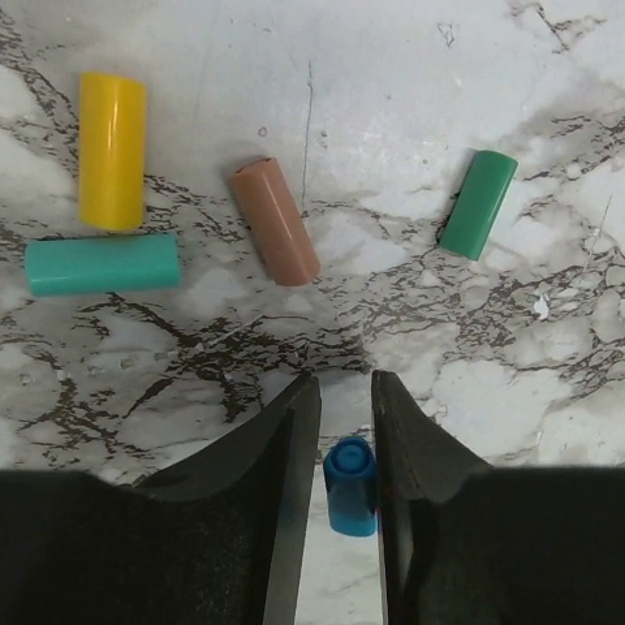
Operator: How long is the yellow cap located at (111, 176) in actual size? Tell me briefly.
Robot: The physical length of the yellow cap located at (111, 176) comes to roughly 1.2 inches.
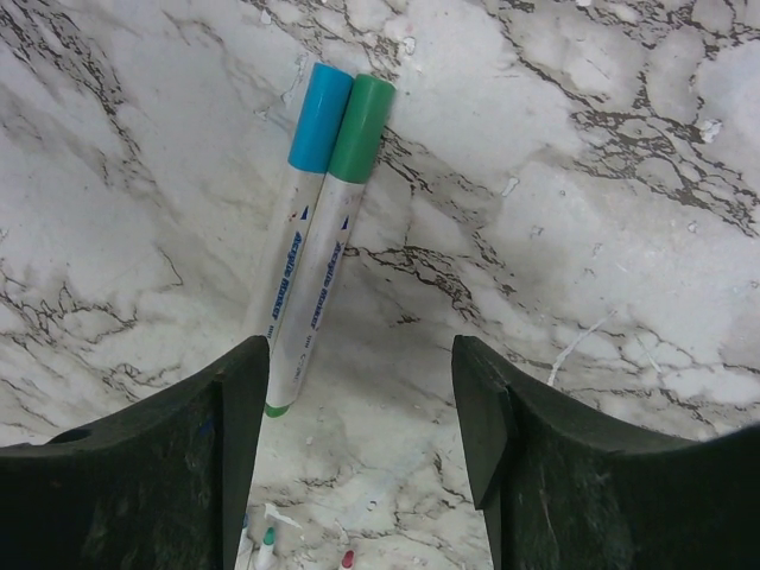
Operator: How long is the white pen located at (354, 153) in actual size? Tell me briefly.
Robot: The physical length of the white pen located at (354, 153) comes to roughly 4.9 inches.
